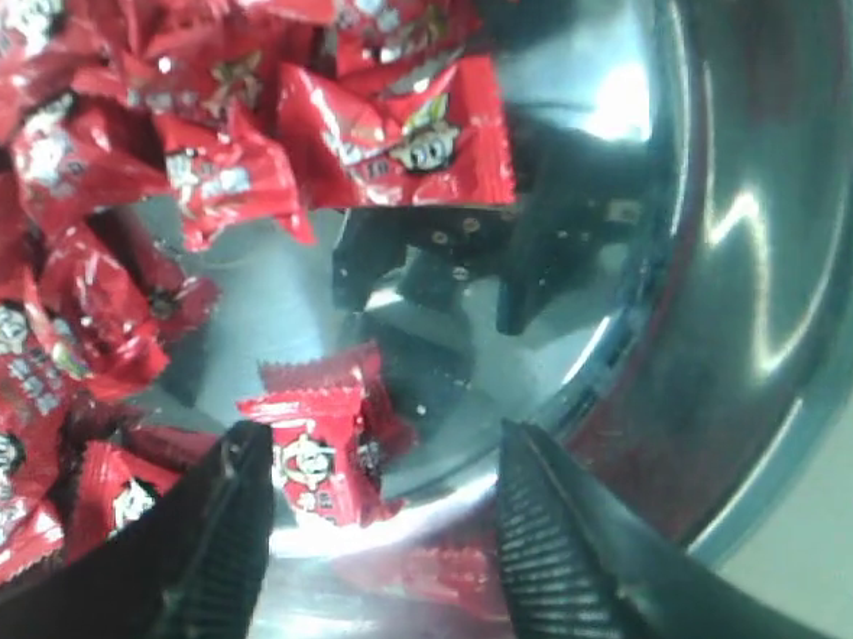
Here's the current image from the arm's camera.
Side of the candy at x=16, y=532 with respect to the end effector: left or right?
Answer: Left
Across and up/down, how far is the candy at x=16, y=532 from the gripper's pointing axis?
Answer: Left by 85 millimeters, down by 39 millimeters
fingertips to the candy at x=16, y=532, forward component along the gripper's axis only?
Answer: 33 millimeters
